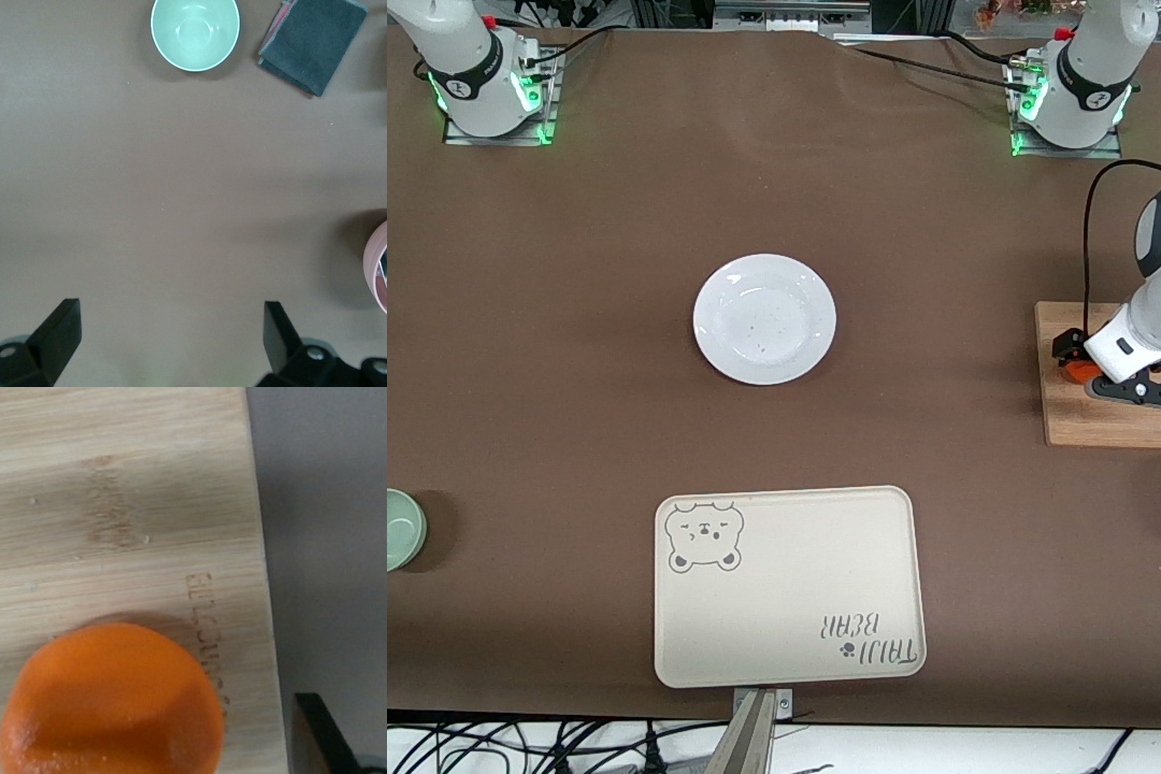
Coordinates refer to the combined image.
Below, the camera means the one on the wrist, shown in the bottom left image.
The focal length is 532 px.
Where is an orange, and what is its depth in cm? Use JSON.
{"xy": [114, 725], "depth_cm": 15.3}
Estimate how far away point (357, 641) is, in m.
0.226
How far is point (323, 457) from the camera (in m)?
0.211
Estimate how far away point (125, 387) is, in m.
0.195
